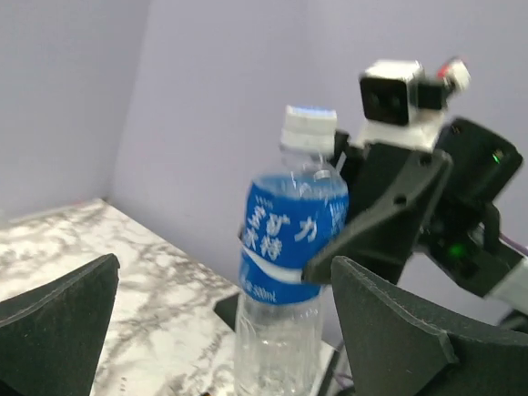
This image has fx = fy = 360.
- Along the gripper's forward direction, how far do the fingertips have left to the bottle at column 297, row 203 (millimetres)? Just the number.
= 52
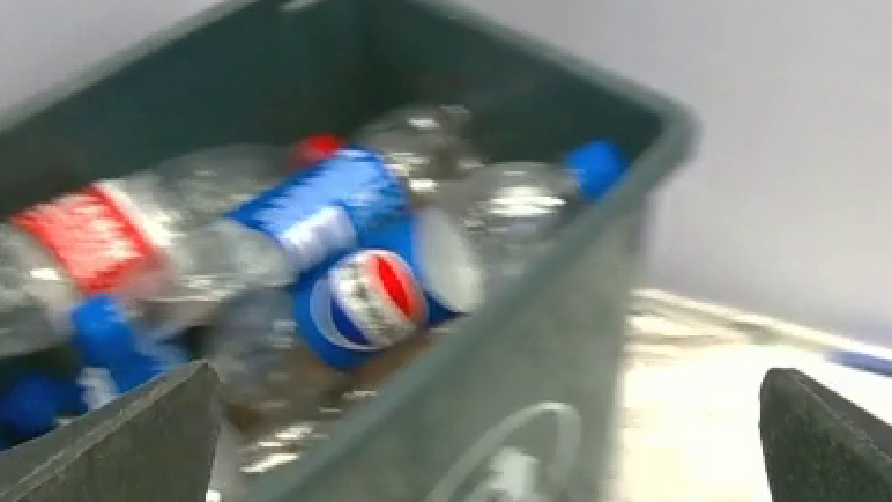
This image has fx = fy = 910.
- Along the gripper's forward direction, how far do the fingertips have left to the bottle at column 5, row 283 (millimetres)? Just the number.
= 175
